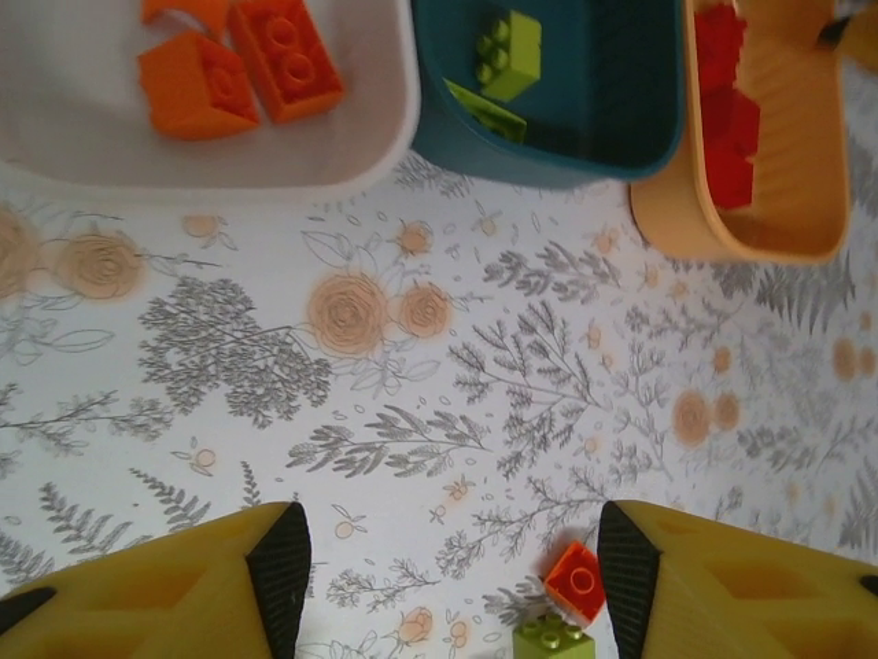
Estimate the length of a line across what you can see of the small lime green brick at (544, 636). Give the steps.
True span ≈ 4.0 cm
Opposite edges: (513, 636), (587, 636)
Apparent span = 587 - 513 = 74 px
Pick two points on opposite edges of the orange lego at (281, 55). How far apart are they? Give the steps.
True span ≈ 3.5 cm
Opposite edges: (250, 71), (319, 38)
Apparent span = √((319 - 250)² + (71 - 38)²) = 76 px
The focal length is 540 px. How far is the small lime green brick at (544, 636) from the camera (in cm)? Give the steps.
Distance = focal length · true span / apparent span = 540 · 4.0 / 74 = 29.2 cm
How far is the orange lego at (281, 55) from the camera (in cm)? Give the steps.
Distance = focal length · true span / apparent span = 540 · 3.5 / 76 = 24.9 cm
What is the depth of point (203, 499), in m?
0.228
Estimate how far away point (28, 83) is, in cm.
20.5
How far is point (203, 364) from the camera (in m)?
0.231
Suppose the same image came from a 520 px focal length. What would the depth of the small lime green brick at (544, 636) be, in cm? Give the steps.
Distance = focal length · true span / apparent span = 520 · 4.0 / 74 = 28.1 cm
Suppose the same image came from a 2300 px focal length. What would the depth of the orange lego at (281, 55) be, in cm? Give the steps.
Distance = focal length · true span / apparent span = 2300 · 3.5 / 76 = 105.9 cm
